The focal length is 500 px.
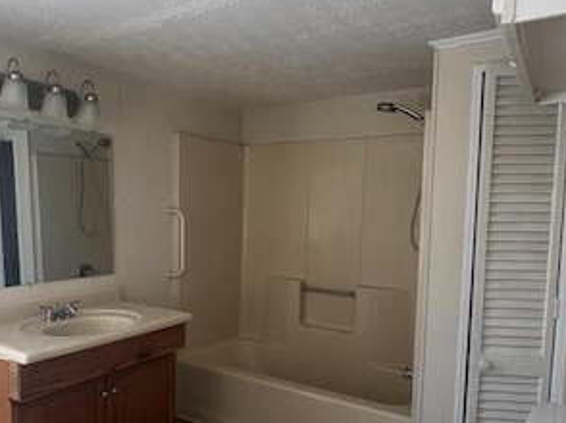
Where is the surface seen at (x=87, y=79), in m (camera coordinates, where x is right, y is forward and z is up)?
(-1.03, 2.50, 0.67)

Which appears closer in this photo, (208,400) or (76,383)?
(76,383)

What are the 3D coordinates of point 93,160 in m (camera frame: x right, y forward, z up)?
(-1.02, 2.54, 0.26)

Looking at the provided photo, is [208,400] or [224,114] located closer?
[208,400]

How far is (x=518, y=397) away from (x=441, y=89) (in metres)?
1.31

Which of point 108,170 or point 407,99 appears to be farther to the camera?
point 407,99

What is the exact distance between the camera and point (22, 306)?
2144 millimetres

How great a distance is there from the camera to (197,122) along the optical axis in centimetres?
329

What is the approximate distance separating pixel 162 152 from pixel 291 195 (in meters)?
1.06

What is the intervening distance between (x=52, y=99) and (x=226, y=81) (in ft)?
3.34

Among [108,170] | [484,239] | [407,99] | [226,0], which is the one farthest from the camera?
[407,99]

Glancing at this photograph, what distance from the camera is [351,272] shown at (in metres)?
3.50

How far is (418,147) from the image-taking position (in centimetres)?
328

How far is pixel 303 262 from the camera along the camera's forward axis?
12.0 feet

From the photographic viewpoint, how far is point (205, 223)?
3387mm

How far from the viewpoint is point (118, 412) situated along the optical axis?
2.10 metres

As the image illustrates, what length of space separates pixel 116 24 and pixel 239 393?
2078mm

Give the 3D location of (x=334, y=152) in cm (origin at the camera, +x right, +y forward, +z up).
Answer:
(30, 353, 38)

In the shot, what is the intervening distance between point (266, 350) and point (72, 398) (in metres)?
1.91

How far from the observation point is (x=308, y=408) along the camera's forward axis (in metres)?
2.67

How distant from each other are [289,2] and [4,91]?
1.23 metres

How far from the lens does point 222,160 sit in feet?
11.6

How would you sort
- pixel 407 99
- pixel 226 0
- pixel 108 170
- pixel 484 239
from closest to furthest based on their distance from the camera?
pixel 226 0 → pixel 484 239 → pixel 108 170 → pixel 407 99
